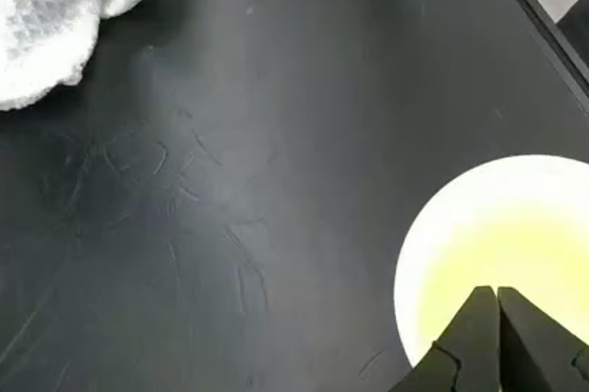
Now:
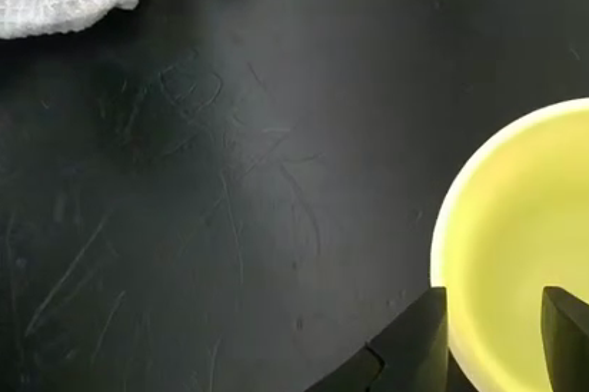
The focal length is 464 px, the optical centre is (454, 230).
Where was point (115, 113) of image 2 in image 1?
[58, 186]
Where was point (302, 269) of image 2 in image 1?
[251, 328]
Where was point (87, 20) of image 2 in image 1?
[30, 98]
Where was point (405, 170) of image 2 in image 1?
[347, 228]
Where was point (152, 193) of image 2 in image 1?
[98, 263]
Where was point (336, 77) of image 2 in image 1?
[279, 143]
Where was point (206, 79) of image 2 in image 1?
[152, 149]
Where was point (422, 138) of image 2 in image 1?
[362, 196]
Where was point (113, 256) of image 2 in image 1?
[58, 329]
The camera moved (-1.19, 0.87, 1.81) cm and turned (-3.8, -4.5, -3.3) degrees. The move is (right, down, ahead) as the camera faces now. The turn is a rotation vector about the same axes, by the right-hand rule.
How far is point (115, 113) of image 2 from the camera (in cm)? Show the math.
Same point in image 1: (58, 186)
Lens distortion: small
Corrected for the turn = (58, 186) rotated by (3.8, 4.5, 3.3) degrees = (118, 138)
Shift in y = 138 - 113 = 25 px
Pixels from centre = 138 - 230 = -92 px
Depth = (focal length × move down - pixels from centre × move ahead) / shift = (464 × 0.87 - (-92) × 1.81) / 25 = (403.68 - (-166.52)) / 25 = 570.2 / 25 = 22.8 cm
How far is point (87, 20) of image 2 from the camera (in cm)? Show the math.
Same point in image 1: (30, 98)
Lens distortion: small
Corrected for the turn = (30, 98) rotated by (3.8, 4.5, 3.3) degrees = (93, 51)
Shift in y = 51 - 20 = 31 px
Pixels from centre = 51 - 230 = -179 px
Depth = (focal length × move down - pixels from centre × move ahead) / shift = (464 × 0.87 - (-179) × 1.81) / 31 = (403.68 - (-323.99)) / 31 = 727.67 / 31 = 23.5 cm
